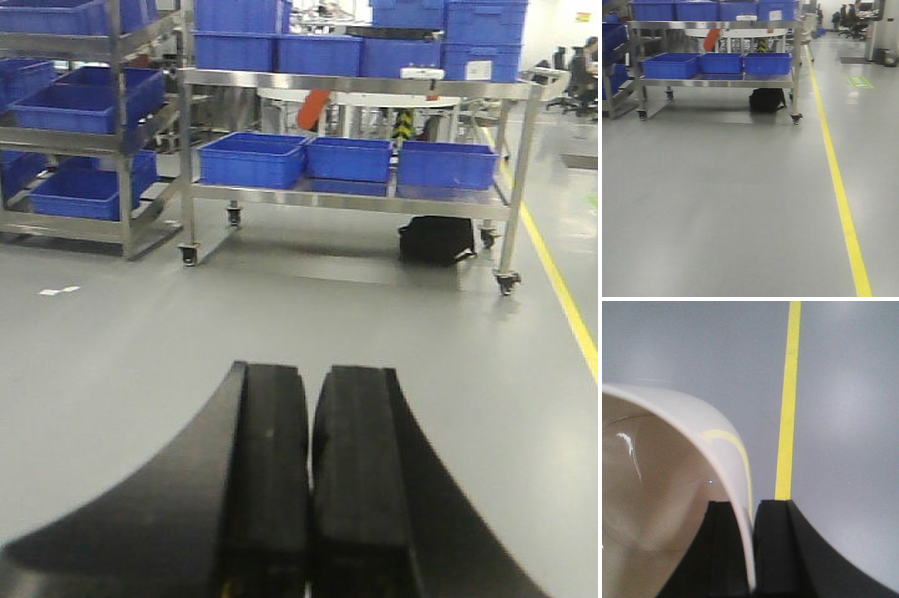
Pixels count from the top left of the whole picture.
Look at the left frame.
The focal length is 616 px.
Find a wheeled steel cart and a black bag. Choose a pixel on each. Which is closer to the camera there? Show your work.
Wheeled steel cart: at (346, 84), depth ≈ 243.8 cm
Black bag: at (434, 241), depth ≈ 290.2 cm
Comparison: 243.8 < 290.2
Closer to the camera: wheeled steel cart
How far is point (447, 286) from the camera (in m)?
2.652
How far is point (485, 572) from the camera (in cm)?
6.7
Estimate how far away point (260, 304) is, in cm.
242.4
